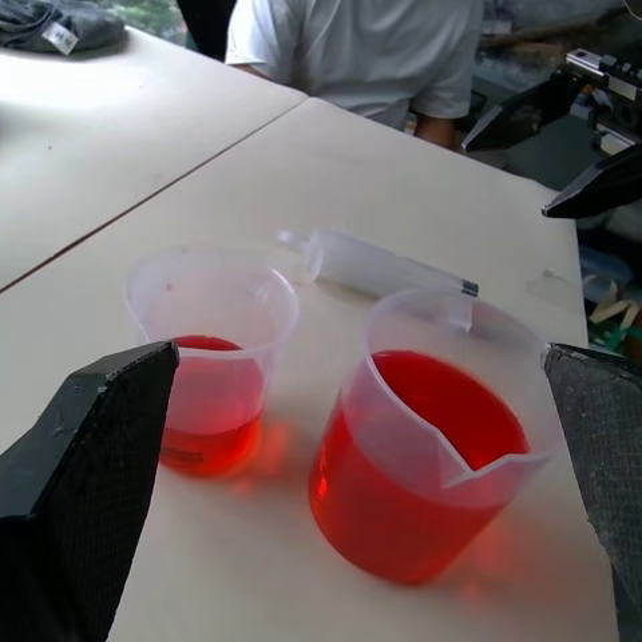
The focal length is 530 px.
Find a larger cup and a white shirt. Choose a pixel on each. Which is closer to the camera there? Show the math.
Larger cup: pixel (424, 435), depth ≈ 18.4 cm
White shirt: pixel (377, 59), depth ≈ 97.2 cm
Depths: 18.4 < 97.2
Answer: larger cup
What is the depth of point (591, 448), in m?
0.085
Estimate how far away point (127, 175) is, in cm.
45.2
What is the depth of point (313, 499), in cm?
25.3
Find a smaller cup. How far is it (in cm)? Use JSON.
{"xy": [237, 300], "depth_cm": 27.0}
